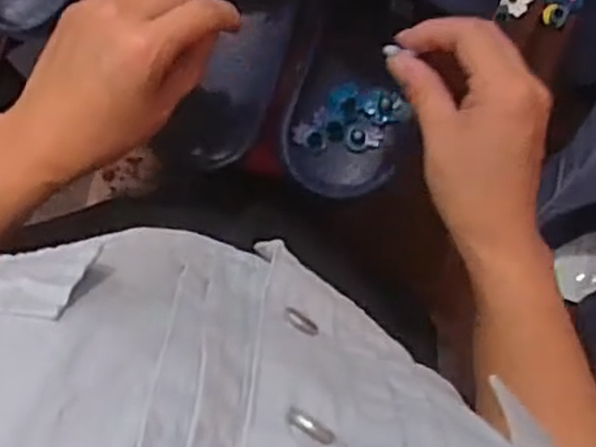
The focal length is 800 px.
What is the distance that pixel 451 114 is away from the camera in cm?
41.3

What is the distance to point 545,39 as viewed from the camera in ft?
2.736

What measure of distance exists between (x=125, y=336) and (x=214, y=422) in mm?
39

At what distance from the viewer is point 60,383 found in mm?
213

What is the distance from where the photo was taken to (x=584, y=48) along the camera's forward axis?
0.810 m

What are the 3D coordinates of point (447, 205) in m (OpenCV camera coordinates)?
(0.079, -0.010, 0.418)

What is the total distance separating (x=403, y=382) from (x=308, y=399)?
0.057 m

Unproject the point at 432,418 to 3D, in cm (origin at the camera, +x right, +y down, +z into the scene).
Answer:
(4.3, 6.3, 26.3)

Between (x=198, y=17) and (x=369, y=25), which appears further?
(x=369, y=25)

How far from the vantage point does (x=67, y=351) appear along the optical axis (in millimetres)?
222

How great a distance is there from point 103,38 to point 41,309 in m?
0.203

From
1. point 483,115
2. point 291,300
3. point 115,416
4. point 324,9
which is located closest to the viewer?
point 115,416

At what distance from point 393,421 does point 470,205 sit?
18.3 centimetres

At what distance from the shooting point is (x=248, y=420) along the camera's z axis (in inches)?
8.89

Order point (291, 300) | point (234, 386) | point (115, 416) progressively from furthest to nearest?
point (291, 300) → point (234, 386) → point (115, 416)

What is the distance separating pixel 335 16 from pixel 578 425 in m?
0.292

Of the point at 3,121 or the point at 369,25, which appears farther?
the point at 369,25

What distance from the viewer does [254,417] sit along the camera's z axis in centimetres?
22.8

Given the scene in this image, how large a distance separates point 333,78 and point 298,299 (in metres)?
0.249

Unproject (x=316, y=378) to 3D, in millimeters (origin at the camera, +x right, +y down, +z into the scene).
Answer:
(6, 49, 258)

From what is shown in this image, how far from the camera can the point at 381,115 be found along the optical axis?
1.790ft

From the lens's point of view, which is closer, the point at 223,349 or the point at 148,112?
the point at 223,349

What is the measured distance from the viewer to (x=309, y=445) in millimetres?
228
